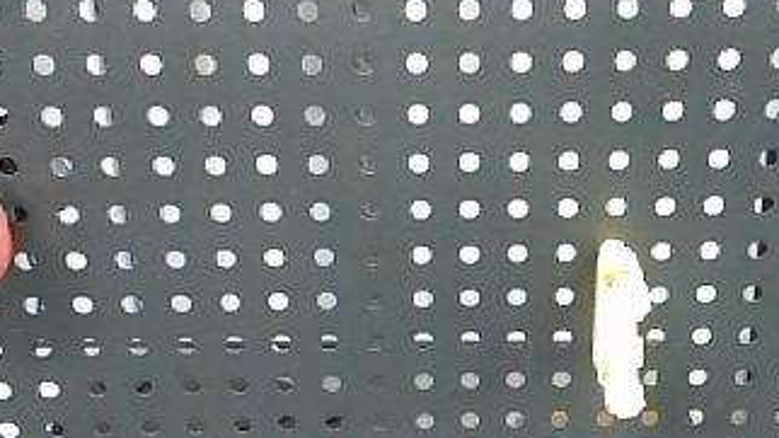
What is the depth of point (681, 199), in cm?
38.1
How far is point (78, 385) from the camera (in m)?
0.404
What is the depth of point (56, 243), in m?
0.381
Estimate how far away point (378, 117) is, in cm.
36.7
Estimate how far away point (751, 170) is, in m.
0.376
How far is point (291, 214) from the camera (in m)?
0.379
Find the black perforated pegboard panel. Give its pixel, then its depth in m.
(269, 342), 0.400 m
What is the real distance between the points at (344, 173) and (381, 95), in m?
0.027
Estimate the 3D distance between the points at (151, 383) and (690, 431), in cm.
18.7
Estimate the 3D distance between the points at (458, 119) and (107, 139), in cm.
10.8
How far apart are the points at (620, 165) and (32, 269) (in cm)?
19.2
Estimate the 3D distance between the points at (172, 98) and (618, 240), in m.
0.146
